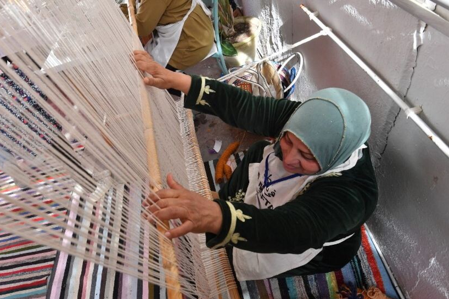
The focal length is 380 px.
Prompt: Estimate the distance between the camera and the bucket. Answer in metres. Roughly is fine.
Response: 2.3 m

